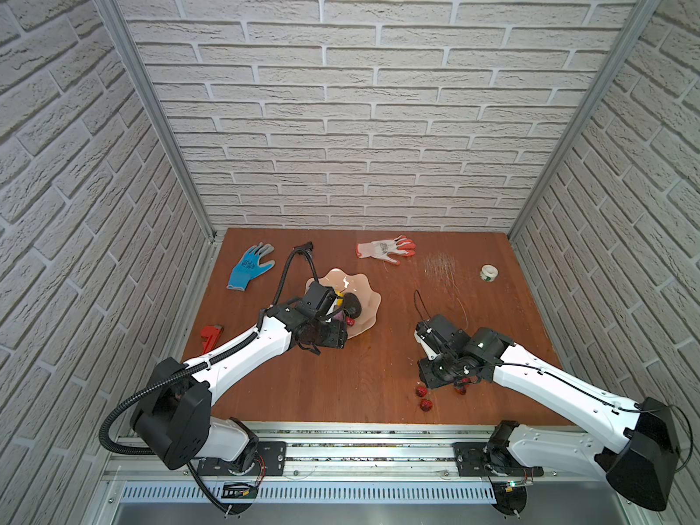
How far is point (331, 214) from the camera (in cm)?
123.0
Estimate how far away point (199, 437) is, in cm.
44.9
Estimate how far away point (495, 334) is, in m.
0.57
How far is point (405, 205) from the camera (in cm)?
120.3
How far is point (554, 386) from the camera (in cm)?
48.2
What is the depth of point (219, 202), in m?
1.17
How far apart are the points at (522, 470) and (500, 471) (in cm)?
6.1
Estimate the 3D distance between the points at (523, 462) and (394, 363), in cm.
37.5
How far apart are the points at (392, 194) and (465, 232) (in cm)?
36.6
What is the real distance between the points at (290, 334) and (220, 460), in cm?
28.2
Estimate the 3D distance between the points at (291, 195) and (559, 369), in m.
0.95
